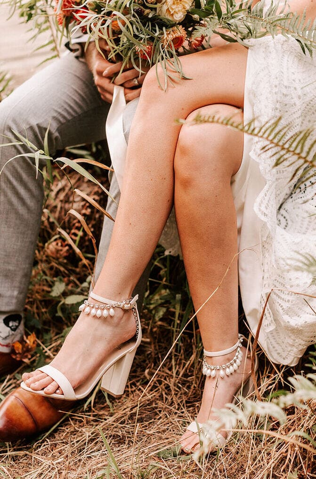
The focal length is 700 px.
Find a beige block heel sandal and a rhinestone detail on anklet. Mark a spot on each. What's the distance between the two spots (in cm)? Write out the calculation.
Beige block heel sandal: pixel (110, 364), depth ≈ 123.3 cm
Rhinestone detail on anklet: pixel (110, 309), depth ≈ 119.0 cm
Gap in the image plane ≈ 10.2 cm
Depth gap = 123.3 - 119.0 = 4.3 cm
Straight-line distance = √(gap in the image plane² + depth gap²) = √(10.2² + 4.3²) = 11.1 cm
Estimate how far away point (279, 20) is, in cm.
109.5
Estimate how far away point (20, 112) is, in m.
1.340
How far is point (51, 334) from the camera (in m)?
1.547
